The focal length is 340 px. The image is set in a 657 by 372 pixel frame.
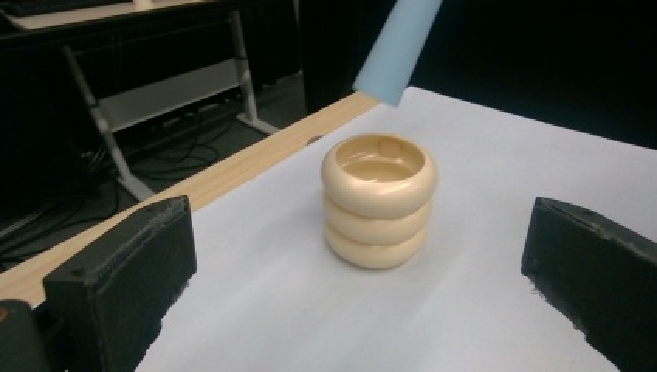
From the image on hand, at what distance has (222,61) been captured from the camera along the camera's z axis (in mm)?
1785

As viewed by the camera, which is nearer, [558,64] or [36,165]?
[558,64]

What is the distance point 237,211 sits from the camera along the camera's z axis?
392 millimetres

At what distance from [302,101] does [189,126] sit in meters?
0.73

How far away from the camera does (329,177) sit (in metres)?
0.28

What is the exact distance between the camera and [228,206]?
15.71 inches

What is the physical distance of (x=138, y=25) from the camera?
3.122 feet

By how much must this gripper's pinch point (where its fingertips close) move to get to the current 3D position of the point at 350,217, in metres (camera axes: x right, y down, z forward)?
(0.009, 0.019, 0.173)

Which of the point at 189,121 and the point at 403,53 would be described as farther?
the point at 189,121

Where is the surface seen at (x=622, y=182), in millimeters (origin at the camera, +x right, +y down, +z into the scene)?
(368, -5, 419)

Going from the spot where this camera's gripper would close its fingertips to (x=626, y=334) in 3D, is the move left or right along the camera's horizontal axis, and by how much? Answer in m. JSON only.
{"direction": "right", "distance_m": 0.047}

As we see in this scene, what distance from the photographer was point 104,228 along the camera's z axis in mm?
403

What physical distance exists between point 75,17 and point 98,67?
1.964ft

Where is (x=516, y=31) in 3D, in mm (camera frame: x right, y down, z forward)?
(400, -329, 710)

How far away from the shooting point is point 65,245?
38.5 cm

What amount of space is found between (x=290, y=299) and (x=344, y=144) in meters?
0.15

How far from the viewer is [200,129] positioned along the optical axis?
197.6 centimetres

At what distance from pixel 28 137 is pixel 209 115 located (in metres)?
1.05

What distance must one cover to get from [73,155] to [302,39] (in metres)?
1.08

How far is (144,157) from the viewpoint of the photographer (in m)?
1.75

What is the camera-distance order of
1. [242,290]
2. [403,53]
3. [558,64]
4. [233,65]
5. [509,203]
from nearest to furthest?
[403,53] → [242,290] → [509,203] → [558,64] → [233,65]

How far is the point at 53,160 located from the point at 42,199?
0.20 meters

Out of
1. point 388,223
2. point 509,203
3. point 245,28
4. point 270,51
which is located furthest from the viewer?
point 270,51

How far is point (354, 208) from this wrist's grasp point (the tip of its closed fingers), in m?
0.16

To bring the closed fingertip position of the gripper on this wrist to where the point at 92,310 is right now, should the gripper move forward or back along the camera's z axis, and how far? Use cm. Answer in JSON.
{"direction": "back", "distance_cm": 6.1}

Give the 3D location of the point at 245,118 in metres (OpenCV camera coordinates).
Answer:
(-0.504, -0.409, 2.037)

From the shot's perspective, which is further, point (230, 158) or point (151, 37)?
point (151, 37)
